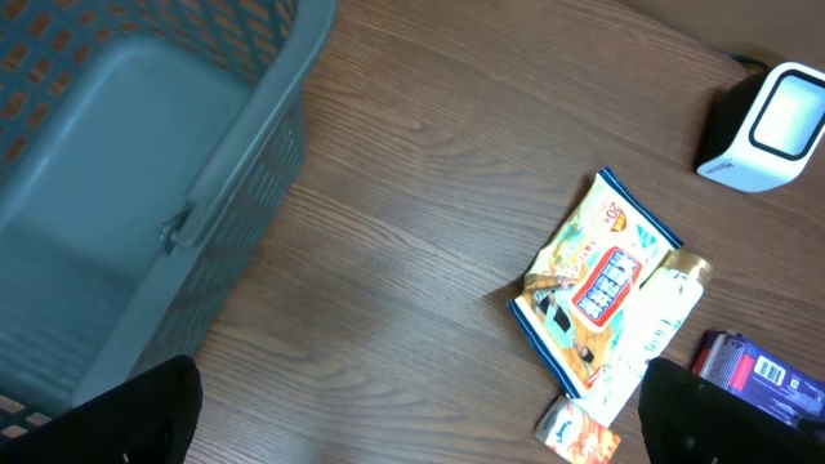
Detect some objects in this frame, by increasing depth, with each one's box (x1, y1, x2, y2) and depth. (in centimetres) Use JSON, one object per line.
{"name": "blue plastic basket", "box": [0, 0, 335, 429], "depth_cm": 42.0}
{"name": "snack bag", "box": [536, 396, 621, 464], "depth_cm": 43.7}
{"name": "snack bag", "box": [508, 168, 682, 398], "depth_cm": 44.6}
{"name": "purple box", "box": [694, 331, 825, 427], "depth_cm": 44.7}
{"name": "white bottle", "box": [574, 250, 712, 427], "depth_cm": 44.9}
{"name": "white black electronic device", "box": [697, 62, 825, 192], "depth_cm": 44.9}

